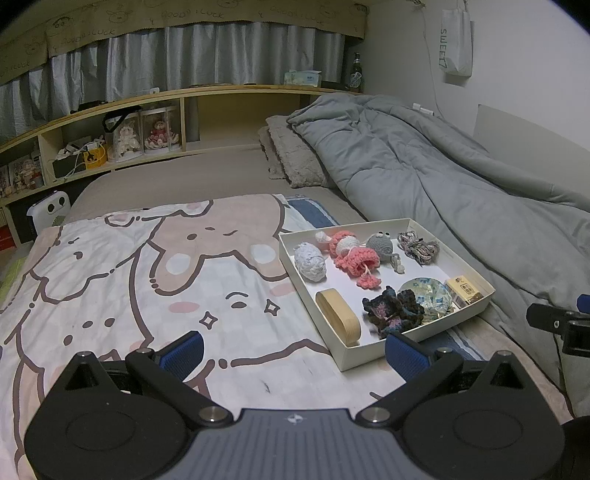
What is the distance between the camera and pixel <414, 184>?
around 25.2 in

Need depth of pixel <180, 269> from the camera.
around 18.7 in

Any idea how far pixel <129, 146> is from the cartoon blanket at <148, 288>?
around 38.3 in

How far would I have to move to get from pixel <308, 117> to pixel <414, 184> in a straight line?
around 17.6 in

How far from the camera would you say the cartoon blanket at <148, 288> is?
around 16.7 in

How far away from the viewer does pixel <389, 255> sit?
around 19.6 in

